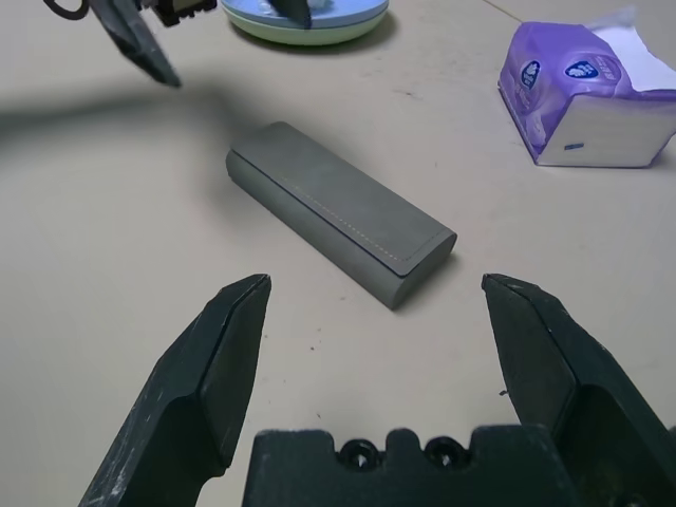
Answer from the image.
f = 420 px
Guess how far the purple tissue box near (592, 95) is from the lens. Roughly is fine. Write numbers in words. Two hundred eighty-one millimetres
How far is pixel (561, 135) away from the purple tissue box near (592, 95)? Roughly is fine. Write numbers in words. Thirty-two millimetres
how far is it pixel (95, 390) to pixel (308, 203)
Roughly is fine. Write numbers in words. One hundred forty-six millimetres
Find the distance between pixel (281, 52) and the camera. Roughly is fine. Write numbers in words. Four hundred twenty-two millimetres
